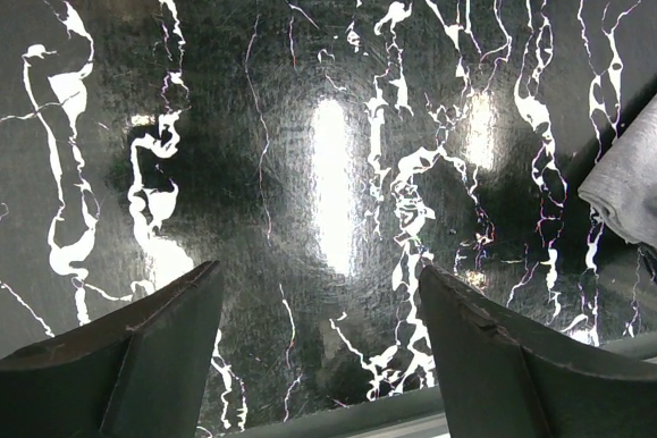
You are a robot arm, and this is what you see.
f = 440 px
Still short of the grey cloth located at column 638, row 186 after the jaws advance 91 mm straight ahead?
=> Yes.
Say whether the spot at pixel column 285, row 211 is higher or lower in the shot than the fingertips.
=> The spot at pixel column 285, row 211 is higher in the shot.
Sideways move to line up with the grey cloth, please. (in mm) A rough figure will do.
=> Lining my fingers up with the grey cloth takes a sideways move of 201 mm right.
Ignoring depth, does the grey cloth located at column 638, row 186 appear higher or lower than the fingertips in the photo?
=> In the photo, the grey cloth located at column 638, row 186 appears higher than the fingertips.
